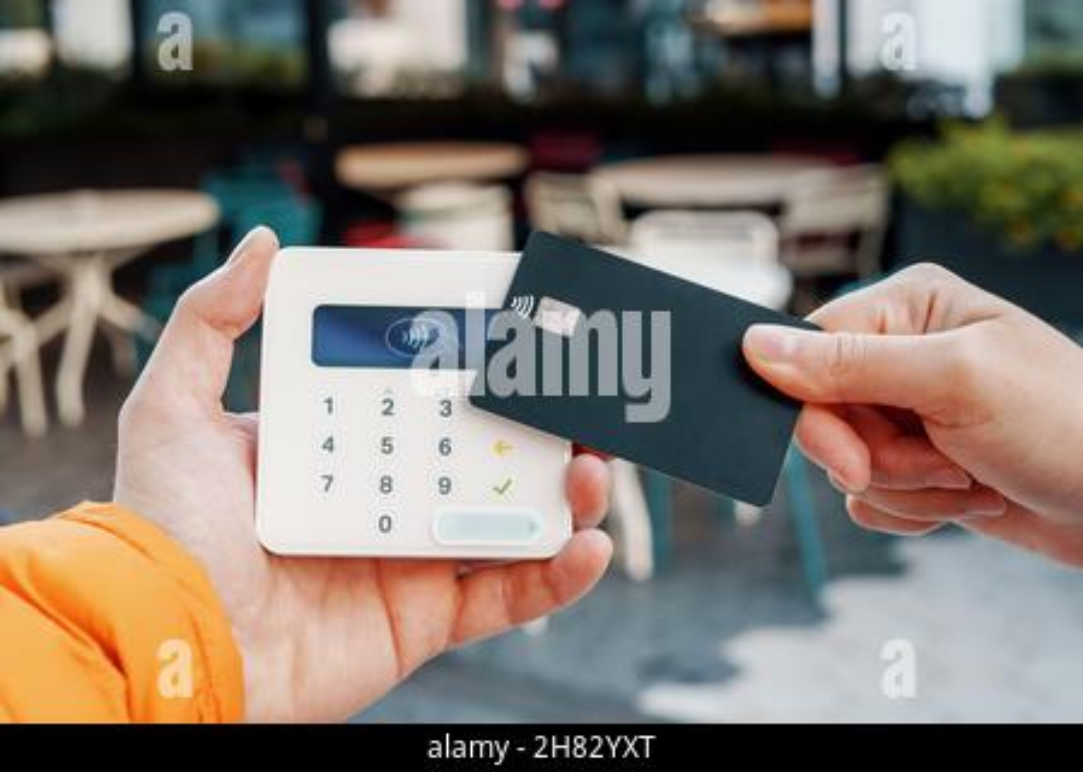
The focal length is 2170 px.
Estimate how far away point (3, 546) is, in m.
0.607
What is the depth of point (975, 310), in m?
0.662
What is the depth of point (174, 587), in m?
0.597
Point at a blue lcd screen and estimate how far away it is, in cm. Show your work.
Location: (391, 336)
Edges: (312, 338), (486, 329)
Apparent size = √((486 − 312)² + (338 − 329)²) = 174 px
Real size ≈ 4.8 cm
Distance = focal length × real size ÷ apparent size = 2170 × 4.8 ÷ 174 = 59.9 cm
